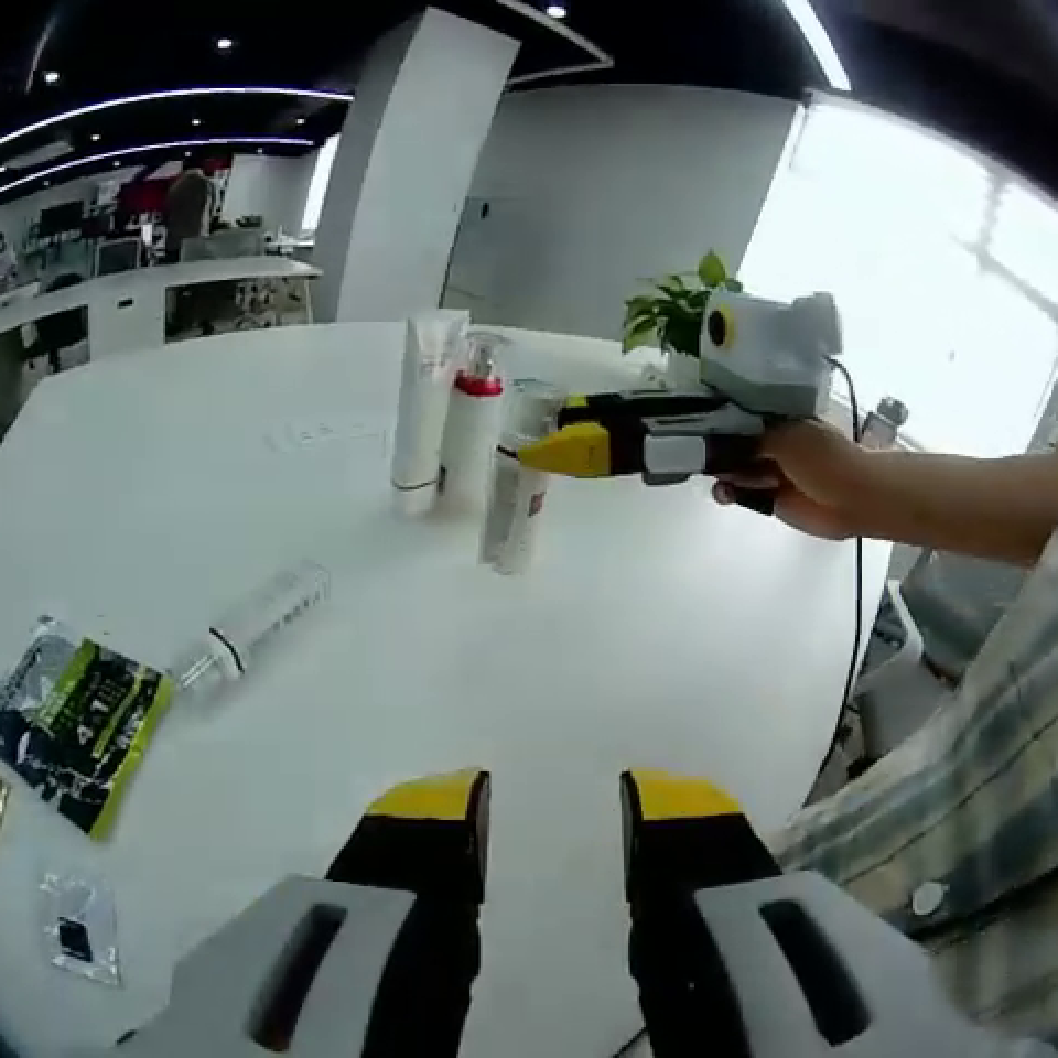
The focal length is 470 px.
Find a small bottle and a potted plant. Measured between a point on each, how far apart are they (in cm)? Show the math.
Small bottle: at (519, 490), depth ≈ 27.3 cm
Potted plant: at (662, 318), depth ≈ 95.9 cm
Difference across the image ≈ 59.0 cm
Depth difference = 95.9 - 27.3 = 68.6 cm
Distance = √(difference across the image² + depth difference²) = √(59.0² + 68.6²) = 90.5 cm
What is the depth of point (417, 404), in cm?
34.3
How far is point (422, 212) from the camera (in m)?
2.094
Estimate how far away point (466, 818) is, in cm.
8.3
